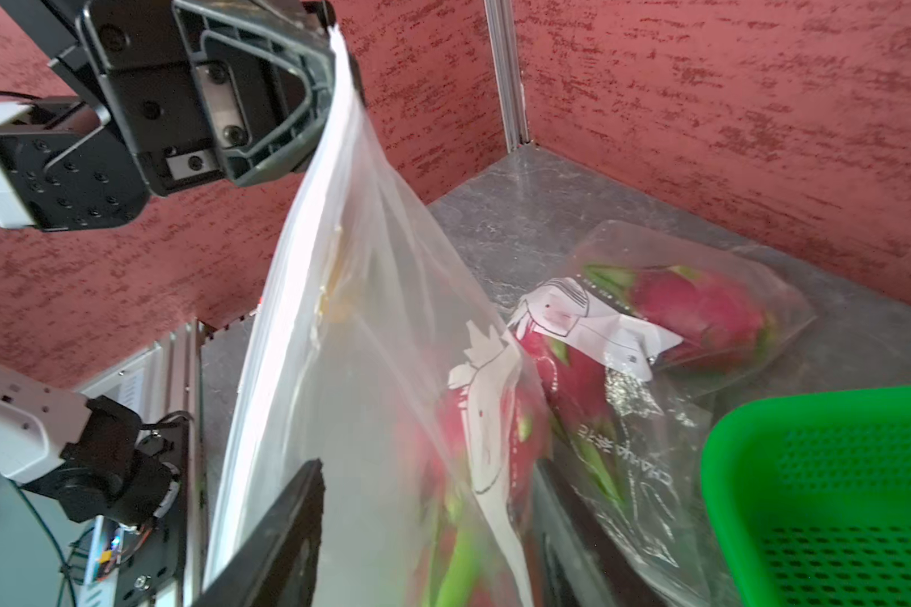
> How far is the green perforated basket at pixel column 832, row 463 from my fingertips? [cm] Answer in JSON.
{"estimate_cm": 34.3}
